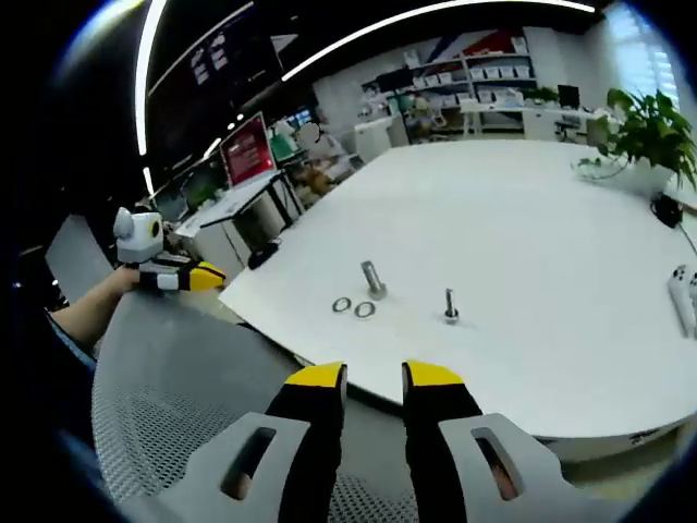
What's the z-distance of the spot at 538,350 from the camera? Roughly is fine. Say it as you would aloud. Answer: twenty-one centimetres
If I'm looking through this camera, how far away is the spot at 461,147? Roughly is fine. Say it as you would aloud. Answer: ninety centimetres
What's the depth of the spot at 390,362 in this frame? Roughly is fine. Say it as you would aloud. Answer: twenty-eight centimetres
